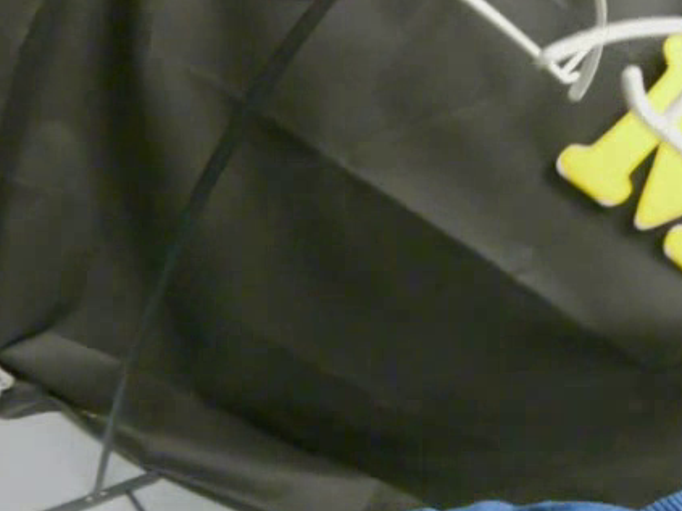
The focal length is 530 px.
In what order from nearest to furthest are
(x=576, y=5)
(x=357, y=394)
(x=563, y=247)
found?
1. (x=576, y=5)
2. (x=563, y=247)
3. (x=357, y=394)

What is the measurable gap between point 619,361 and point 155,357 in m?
0.772

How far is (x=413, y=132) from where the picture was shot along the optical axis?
0.583 meters

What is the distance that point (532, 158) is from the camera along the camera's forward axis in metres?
0.558

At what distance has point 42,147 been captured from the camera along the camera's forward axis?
677 millimetres

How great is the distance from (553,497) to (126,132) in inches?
37.16

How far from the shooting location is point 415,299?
0.668m

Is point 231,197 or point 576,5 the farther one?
point 231,197

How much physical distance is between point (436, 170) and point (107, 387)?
801 mm

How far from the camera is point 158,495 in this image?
3.039 feet

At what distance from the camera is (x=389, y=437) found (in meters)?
0.794

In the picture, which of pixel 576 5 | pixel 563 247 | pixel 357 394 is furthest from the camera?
pixel 357 394

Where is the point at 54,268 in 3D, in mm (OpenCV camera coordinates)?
(-495, 8, 786)

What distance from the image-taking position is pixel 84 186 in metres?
0.718

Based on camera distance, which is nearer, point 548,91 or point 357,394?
point 548,91

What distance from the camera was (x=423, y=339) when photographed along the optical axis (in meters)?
0.692

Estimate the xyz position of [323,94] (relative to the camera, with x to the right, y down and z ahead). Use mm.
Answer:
(-28, -218, 591)

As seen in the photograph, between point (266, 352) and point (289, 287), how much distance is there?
0.465 ft

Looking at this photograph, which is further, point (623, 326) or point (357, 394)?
point (357, 394)

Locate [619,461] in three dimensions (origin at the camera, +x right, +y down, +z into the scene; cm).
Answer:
(45.0, 38.2, 69.1)

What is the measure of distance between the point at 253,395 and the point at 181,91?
56.0 centimetres

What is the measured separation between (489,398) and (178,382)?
0.565 meters

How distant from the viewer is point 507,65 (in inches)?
20.71
